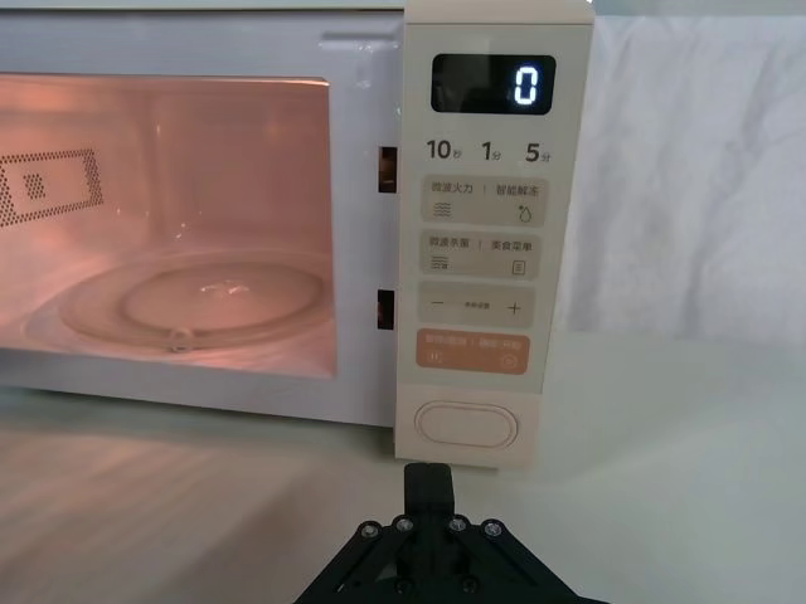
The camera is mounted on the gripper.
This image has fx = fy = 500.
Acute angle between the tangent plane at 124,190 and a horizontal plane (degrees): 87
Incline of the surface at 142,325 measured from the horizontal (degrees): 2
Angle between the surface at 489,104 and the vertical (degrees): 1
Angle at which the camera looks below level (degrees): 22
